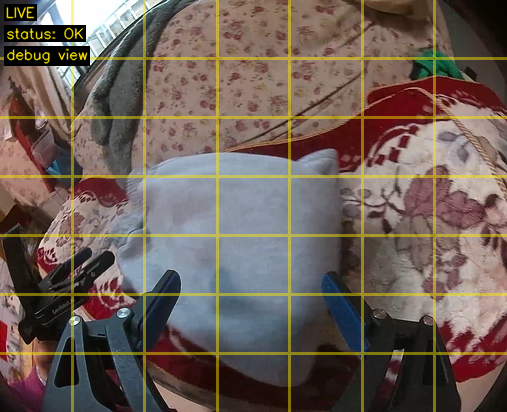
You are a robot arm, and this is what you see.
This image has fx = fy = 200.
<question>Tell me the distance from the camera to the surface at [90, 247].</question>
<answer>Approx. 0.472 m</answer>
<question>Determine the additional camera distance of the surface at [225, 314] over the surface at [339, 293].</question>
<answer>Approx. 0.039 m</answer>
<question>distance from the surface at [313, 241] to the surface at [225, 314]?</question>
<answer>Approx. 0.085 m</answer>
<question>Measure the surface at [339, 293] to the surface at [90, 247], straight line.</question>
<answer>Approx. 0.689 m</answer>
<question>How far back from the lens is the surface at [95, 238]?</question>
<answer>Approx. 0.505 m</answer>
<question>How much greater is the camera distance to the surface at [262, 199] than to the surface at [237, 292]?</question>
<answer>Approx. 0.028 m</answer>
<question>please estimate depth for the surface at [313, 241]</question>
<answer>Approx. 0.144 m</answer>
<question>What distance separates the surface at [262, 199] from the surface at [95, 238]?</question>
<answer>Approx. 0.647 m</answer>
